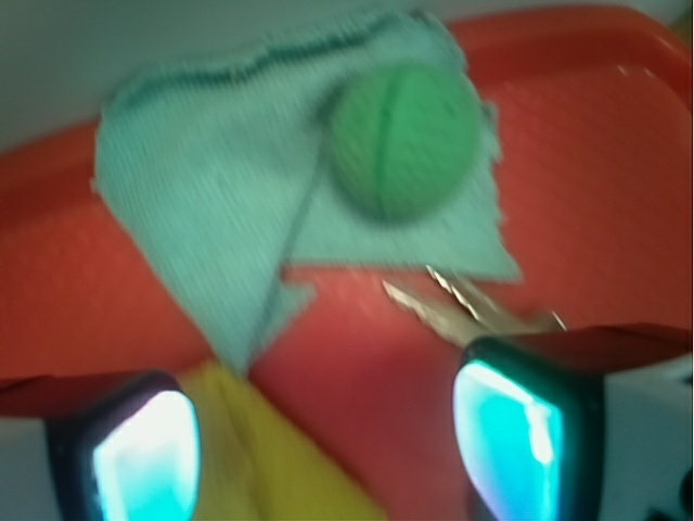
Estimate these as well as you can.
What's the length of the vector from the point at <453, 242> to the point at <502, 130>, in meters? Somewhere around 0.049 m.
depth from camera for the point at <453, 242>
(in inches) Depth: 5.1 in.
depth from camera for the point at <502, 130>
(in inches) The camera is 5.3 in from the point at <502, 130>.
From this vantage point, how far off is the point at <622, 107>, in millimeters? About 137 mm from the camera.
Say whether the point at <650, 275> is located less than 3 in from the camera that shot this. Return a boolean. false
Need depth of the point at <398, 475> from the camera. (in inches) Looks like 4.7 in.
